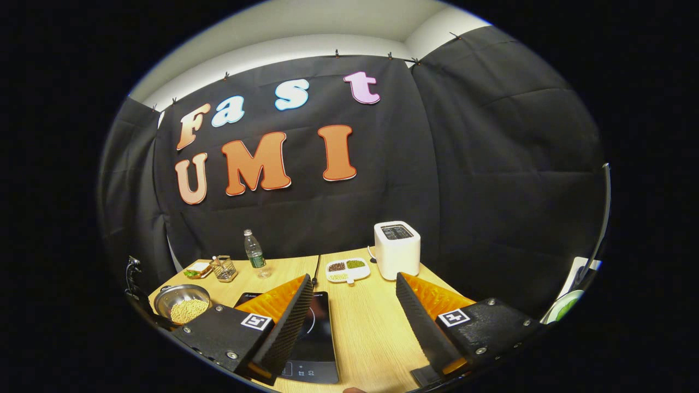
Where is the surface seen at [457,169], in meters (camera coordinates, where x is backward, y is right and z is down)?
(-0.776, 0.550, -0.182)

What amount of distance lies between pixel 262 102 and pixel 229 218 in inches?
29.58

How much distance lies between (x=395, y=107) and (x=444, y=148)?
1.273 ft

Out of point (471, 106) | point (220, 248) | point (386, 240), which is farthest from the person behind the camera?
point (220, 248)

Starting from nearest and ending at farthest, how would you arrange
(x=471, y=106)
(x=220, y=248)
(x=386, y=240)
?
(x=386, y=240)
(x=471, y=106)
(x=220, y=248)

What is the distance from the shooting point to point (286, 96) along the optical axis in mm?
773

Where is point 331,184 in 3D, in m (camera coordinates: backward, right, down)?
(-0.846, -0.097, -0.086)

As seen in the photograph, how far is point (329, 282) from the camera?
1.759ft

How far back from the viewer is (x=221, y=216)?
765mm

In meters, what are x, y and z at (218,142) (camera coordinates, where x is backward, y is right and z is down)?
(-0.711, -0.734, -0.366)

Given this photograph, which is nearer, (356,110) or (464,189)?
(464,189)

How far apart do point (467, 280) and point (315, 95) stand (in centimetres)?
141.5

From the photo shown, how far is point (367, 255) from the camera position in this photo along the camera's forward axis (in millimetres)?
714

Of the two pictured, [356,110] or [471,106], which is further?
[356,110]

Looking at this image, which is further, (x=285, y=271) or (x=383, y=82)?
(x=383, y=82)

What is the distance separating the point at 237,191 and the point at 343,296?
74.3 cm

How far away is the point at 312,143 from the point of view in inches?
32.06

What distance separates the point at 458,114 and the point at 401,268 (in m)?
0.879

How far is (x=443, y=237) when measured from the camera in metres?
0.894

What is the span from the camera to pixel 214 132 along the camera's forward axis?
69.3cm

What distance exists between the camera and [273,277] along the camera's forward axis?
1.937 ft

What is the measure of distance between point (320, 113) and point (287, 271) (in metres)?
0.879

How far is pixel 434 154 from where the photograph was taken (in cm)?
91.6
